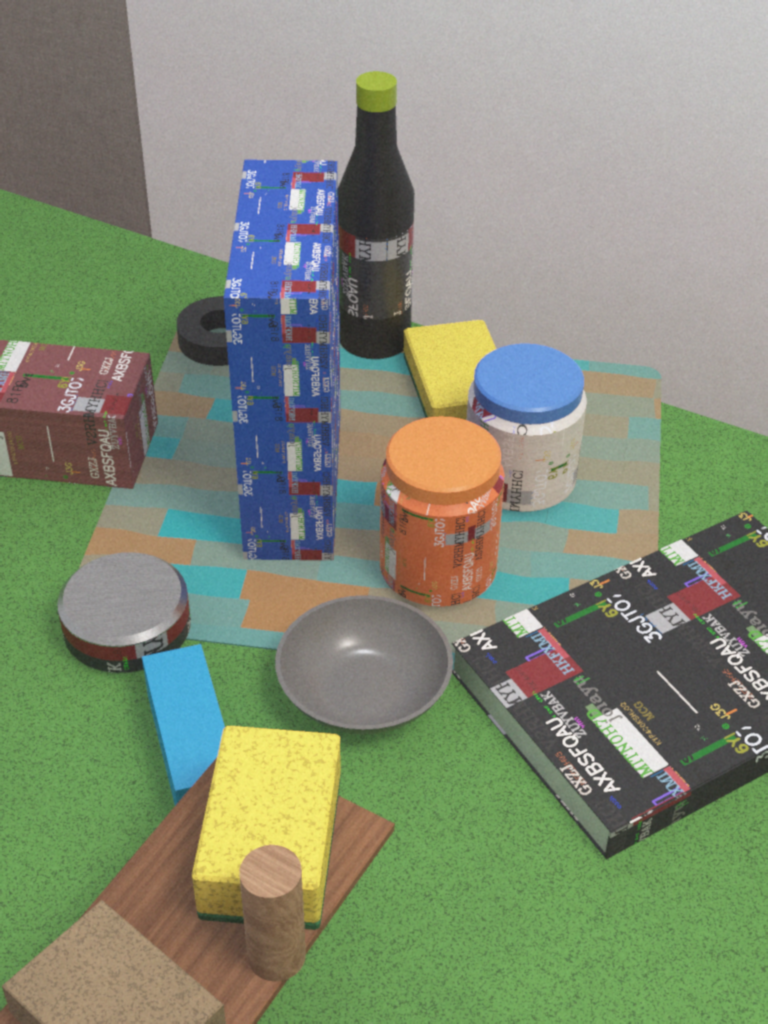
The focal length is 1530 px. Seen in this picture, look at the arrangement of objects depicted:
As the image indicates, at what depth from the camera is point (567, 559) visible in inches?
42.56

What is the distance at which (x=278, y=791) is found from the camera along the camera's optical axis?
794 millimetres

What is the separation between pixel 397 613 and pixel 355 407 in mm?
248

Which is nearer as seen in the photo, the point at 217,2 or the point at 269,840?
the point at 269,840

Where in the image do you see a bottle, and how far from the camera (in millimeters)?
(375,228), 1163 millimeters

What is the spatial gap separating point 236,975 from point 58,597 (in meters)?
0.333

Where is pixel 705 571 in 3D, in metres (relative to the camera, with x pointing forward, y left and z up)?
(1.037, -0.218, -0.040)

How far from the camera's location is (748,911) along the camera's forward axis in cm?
87.5

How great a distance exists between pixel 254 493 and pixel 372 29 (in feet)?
1.996

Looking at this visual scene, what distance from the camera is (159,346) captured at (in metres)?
1.261

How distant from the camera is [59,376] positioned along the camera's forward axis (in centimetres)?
111.7

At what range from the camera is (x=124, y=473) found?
1.120 metres

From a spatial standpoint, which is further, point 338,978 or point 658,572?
point 658,572

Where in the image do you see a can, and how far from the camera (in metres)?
(123,611), 0.992 metres

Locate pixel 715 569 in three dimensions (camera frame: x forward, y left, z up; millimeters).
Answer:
(1039, -225, -39)

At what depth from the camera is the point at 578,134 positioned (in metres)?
1.405

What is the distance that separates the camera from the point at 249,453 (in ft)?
3.311

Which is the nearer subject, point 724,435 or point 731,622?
point 731,622

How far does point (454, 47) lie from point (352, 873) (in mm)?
872
